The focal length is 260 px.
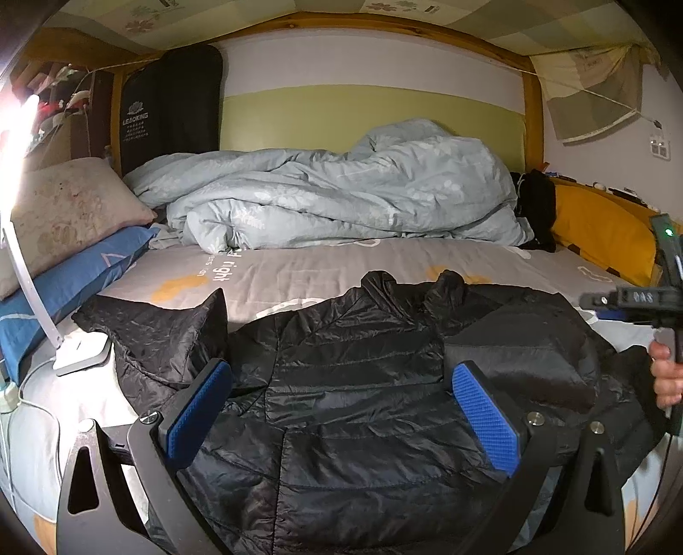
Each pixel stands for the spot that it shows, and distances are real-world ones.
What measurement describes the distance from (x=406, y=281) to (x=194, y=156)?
75.5 centimetres

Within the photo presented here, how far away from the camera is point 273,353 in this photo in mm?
305

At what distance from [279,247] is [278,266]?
9.9 cm

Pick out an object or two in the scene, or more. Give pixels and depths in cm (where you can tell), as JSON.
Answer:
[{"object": "grey bedsheet", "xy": [299, 273], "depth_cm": 55.1}, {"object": "beige pillow", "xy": [73, 214]}, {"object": "yellow cushion", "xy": [602, 235]}, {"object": "black puffer jacket", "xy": [354, 376], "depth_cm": 26.4}, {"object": "lamp", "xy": [81, 352]}, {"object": "heaped pale blue duvet", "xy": [342, 197], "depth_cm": 65.8}]

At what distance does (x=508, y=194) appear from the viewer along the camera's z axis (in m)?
0.665

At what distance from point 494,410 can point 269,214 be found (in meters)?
0.639

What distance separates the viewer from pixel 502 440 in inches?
2.40

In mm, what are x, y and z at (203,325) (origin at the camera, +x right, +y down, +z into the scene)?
(-158, 46, 272)

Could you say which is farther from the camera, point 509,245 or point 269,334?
point 509,245

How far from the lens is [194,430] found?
72 mm

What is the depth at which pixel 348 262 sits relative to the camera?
58.7 centimetres

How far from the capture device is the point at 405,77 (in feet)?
2.669

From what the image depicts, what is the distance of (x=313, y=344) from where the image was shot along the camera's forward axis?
32.7cm

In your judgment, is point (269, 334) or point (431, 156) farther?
point (431, 156)

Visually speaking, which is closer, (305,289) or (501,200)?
(305,289)

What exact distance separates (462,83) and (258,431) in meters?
1.356

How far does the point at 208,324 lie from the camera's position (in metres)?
0.279

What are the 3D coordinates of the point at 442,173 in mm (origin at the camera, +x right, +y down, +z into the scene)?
(295, -325, 668)
